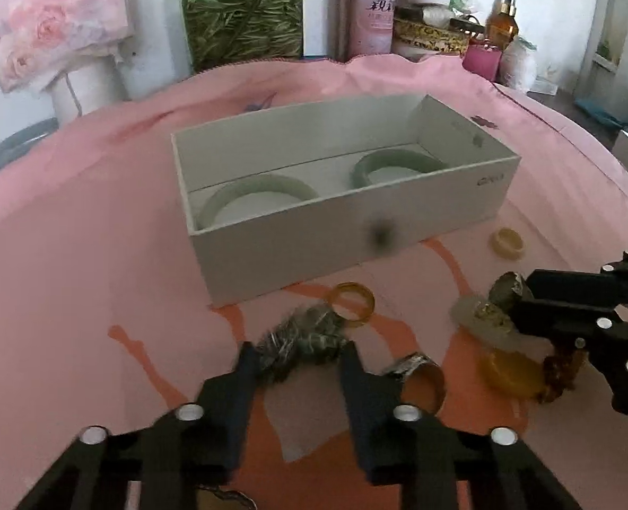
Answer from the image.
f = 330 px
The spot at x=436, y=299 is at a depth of 15.0cm.
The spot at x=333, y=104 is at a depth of 19.7cm.
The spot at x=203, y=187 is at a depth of 19.7cm.
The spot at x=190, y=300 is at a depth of 14.5cm.
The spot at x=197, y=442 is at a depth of 6.5cm.
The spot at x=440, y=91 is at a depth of 34.1cm.
